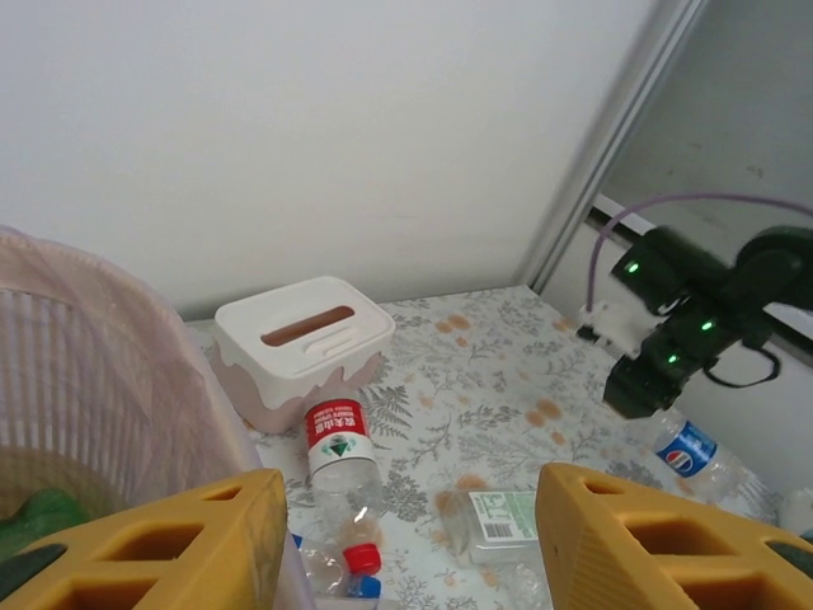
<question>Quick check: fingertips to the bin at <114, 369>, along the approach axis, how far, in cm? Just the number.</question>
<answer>8.7</answer>
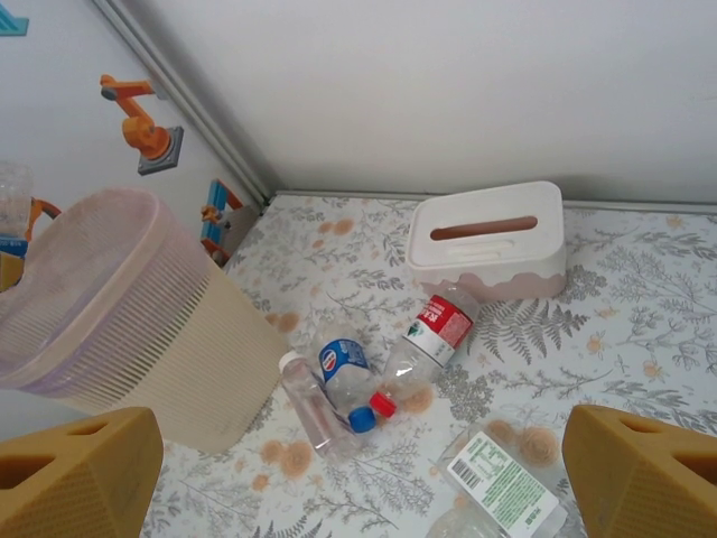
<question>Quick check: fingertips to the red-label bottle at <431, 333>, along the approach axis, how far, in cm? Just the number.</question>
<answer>35.8</answer>
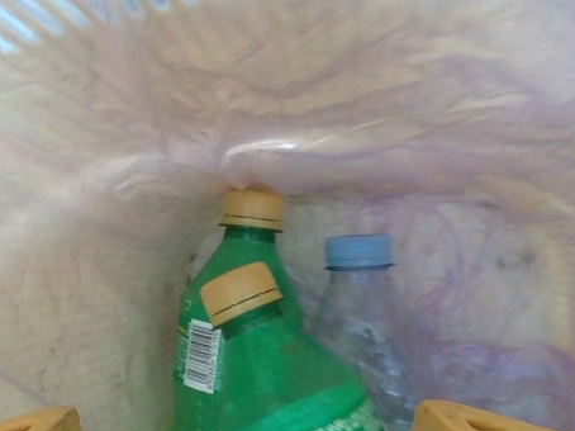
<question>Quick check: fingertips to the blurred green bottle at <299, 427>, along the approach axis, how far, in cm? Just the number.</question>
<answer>5.9</answer>
